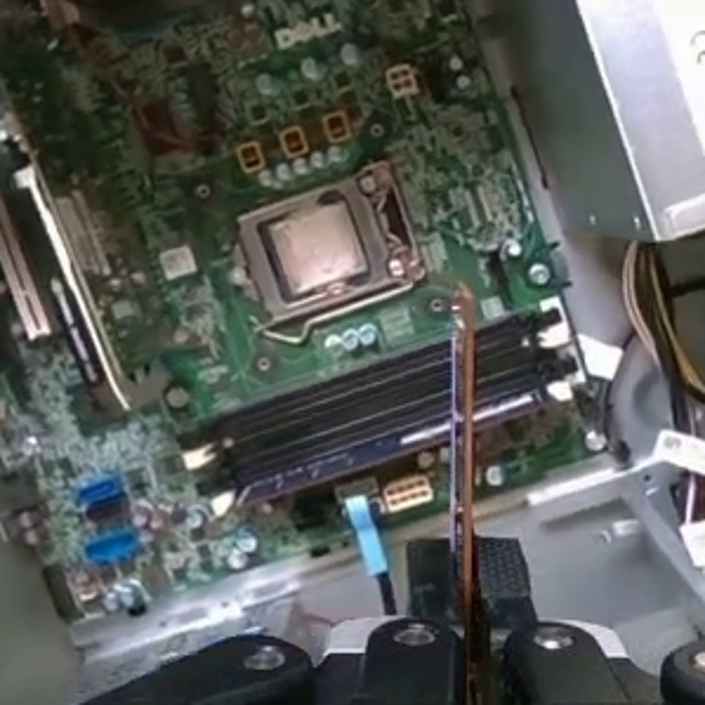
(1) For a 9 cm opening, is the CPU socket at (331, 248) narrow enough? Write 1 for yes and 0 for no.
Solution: 1
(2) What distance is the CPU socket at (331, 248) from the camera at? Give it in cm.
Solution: 37.7 cm.
